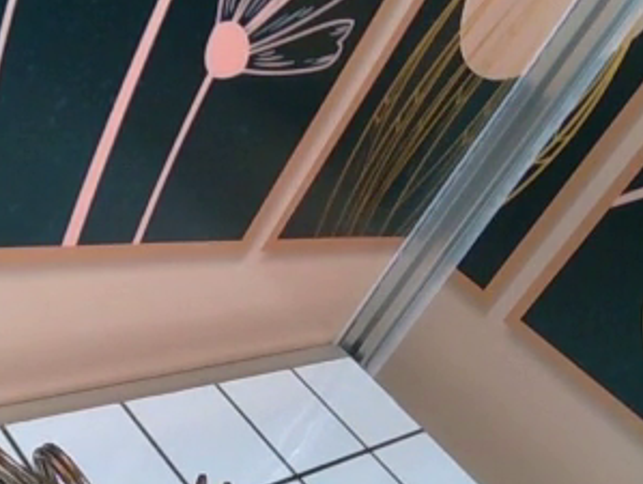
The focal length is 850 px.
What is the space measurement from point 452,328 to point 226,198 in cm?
35.7

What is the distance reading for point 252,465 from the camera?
23.41 inches

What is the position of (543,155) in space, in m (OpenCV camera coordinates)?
(0.193, -0.075, 0.805)

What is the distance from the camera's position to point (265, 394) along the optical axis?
0.680 meters

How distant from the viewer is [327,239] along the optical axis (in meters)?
0.718

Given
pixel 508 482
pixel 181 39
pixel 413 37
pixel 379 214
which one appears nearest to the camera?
pixel 181 39

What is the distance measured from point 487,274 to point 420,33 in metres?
0.295

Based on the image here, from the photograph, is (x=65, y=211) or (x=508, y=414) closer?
(x=65, y=211)

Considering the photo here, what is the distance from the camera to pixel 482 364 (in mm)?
837

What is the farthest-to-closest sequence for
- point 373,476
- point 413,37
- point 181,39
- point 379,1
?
point 373,476 → point 413,37 → point 379,1 → point 181,39

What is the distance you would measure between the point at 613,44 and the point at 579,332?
9.69 inches

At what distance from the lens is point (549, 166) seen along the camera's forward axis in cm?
80.3

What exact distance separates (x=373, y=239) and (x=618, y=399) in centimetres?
24.9

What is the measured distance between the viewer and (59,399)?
53.7 cm

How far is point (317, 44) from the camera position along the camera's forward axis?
0.534 meters

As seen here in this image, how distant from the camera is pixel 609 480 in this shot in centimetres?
77.8

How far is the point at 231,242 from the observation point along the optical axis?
0.609 meters

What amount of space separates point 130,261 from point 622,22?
0.469 m

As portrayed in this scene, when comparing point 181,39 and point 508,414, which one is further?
point 508,414

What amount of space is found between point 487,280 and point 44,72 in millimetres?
540

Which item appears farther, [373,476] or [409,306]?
[409,306]

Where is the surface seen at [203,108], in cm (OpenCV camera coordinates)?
(-6.9, -7.7, 49.3)

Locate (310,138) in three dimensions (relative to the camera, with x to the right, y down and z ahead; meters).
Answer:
(-0.009, -0.070, 0.597)
